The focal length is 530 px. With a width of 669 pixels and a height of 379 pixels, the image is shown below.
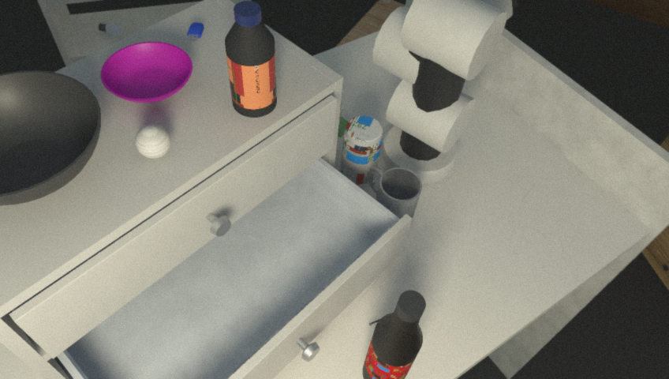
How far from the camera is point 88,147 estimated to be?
0.552 metres

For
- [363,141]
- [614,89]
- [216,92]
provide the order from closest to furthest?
[216,92] < [363,141] < [614,89]

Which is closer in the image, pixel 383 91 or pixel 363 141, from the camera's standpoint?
pixel 363 141

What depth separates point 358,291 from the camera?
791 millimetres

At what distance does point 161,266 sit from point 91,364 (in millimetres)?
195

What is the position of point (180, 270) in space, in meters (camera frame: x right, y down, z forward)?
(-0.237, 0.124, 0.811)

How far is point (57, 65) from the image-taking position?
2271 millimetres

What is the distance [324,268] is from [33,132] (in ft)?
1.445

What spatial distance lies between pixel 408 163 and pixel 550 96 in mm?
308

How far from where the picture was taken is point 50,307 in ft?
1.783

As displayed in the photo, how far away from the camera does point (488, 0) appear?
2.889ft

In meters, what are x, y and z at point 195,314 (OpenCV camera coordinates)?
(-0.203, 0.182, 0.769)

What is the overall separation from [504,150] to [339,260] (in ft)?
1.377

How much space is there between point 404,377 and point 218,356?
257 millimetres

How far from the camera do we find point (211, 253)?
83.1cm

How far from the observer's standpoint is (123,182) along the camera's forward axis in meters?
0.604

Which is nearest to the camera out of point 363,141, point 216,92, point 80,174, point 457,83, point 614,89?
point 80,174

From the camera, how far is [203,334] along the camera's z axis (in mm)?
752

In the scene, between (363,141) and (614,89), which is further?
(614,89)

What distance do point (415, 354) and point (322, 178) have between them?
0.346m

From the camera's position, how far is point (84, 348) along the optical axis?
0.730 m

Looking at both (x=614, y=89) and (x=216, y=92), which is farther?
(x=614, y=89)

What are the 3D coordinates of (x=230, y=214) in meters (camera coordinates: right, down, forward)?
(-0.138, 0.033, 0.704)
